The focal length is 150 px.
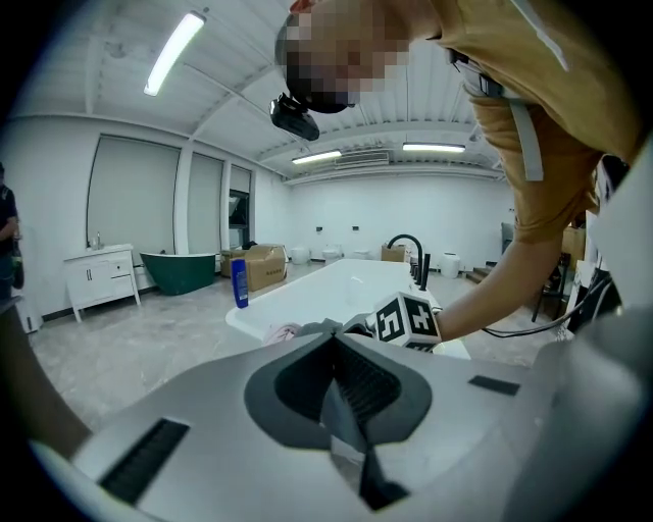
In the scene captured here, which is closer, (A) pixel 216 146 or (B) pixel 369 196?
(A) pixel 216 146

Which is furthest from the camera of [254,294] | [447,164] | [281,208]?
[281,208]

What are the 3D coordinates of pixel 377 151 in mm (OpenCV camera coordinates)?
(1046, -2414, 2946)

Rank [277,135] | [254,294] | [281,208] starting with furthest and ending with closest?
[281,208]
[277,135]
[254,294]

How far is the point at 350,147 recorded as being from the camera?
3.039 m

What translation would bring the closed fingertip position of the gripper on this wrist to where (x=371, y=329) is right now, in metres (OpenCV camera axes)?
(0.059, 0.059, 0.119)

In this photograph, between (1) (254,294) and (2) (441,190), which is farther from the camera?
(2) (441,190)

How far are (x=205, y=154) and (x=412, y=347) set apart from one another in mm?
4014

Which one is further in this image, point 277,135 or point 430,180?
point 430,180

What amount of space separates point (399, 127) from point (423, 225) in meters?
2.358

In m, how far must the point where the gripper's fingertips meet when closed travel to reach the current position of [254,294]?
2.318

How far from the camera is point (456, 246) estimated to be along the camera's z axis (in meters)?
3.240

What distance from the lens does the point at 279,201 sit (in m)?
4.403

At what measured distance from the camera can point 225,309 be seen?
157.5 cm

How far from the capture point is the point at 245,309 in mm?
525

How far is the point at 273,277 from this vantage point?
2.576m

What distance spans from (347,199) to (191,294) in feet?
13.553

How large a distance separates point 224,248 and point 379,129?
3894 millimetres

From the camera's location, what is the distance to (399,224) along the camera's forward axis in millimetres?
3747

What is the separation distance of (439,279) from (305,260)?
134.13 inches

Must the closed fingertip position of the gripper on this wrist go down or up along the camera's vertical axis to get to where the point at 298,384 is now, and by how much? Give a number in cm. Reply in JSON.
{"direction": "down", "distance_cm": 1.9}

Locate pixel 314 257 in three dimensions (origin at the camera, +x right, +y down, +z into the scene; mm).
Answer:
(-478, -62, 4808)

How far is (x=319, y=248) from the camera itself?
4.700 metres

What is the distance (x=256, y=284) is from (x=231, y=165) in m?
2.907

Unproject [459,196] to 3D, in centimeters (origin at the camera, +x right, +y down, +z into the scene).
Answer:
(324.8, -158.8, 303.0)

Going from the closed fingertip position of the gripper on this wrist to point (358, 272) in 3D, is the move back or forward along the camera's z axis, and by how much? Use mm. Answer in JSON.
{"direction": "forward", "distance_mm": 1491}

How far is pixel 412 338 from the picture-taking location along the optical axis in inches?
6.03
